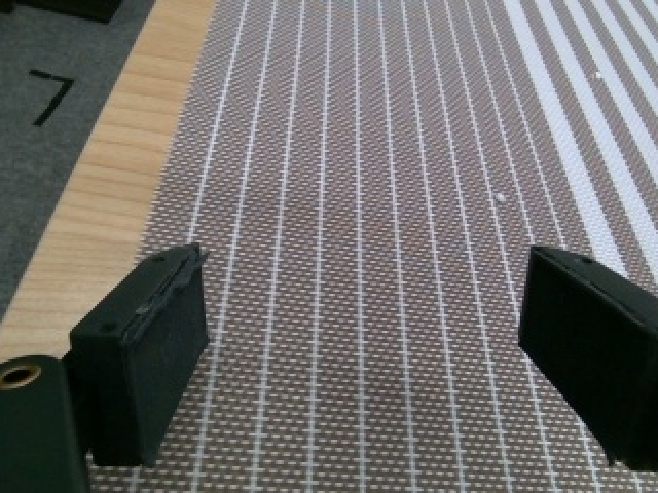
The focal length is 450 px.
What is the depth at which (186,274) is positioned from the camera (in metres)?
0.083

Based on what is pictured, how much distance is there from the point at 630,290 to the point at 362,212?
0.084 metres

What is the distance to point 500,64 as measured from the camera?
21.7 cm

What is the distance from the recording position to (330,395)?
0.114 m

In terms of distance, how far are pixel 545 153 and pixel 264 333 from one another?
14.2cm

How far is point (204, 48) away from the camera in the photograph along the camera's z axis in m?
0.175

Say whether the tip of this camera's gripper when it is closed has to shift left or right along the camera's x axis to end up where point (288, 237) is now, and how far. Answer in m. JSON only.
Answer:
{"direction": "left", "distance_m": 0.021}

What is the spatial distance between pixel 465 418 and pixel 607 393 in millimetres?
50

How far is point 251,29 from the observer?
7.38 inches

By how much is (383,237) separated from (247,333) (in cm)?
5.4

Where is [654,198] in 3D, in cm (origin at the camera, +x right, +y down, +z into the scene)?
(13.7, -2.0, 18.7)

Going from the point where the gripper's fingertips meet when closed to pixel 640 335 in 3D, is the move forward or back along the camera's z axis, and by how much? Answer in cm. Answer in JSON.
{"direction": "back", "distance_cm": 4.6}

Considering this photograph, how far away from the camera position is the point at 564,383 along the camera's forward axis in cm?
8.5

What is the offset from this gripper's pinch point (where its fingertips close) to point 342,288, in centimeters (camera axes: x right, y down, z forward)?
(-0.5, 0.5, 1.7)

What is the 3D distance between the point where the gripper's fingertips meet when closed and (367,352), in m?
0.023

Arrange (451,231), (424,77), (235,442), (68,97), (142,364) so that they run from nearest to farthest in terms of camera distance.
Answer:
(142,364)
(235,442)
(451,231)
(424,77)
(68,97)

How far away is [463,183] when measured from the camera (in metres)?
0.166

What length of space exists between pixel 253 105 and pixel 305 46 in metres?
0.046

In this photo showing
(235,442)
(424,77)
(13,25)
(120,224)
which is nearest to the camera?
(235,442)

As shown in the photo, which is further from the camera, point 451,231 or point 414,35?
point 414,35

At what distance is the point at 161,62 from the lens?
0.166 m

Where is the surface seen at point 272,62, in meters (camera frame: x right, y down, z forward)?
(-0.023, -0.074, 0.179)

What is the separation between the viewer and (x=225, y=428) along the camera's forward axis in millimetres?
104

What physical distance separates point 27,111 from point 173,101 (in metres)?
1.002

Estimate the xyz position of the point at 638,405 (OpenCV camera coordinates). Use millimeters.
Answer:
(47, 24, 68)

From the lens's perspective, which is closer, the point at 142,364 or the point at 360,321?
the point at 142,364
